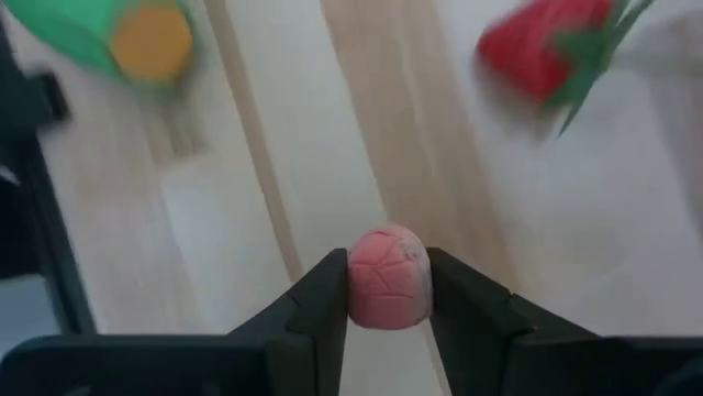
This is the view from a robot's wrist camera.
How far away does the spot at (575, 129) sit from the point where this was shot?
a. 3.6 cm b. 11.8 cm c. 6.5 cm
b
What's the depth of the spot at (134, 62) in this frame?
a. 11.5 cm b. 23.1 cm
a
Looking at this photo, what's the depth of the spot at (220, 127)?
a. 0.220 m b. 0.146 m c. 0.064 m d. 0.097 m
b
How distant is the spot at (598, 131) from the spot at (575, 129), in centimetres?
0.7 cm
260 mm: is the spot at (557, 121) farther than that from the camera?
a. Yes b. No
b
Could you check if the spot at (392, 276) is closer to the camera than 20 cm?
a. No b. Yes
b
